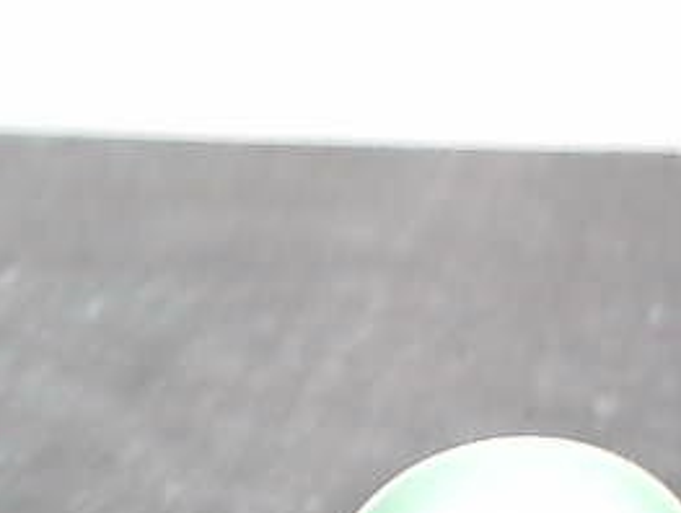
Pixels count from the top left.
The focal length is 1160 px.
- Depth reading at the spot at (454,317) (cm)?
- About 67.3 centimetres.
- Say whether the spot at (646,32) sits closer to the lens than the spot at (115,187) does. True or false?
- True.
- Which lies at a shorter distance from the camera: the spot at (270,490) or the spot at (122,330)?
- The spot at (270,490).
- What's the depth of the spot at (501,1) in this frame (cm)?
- About 77.8 centimetres.
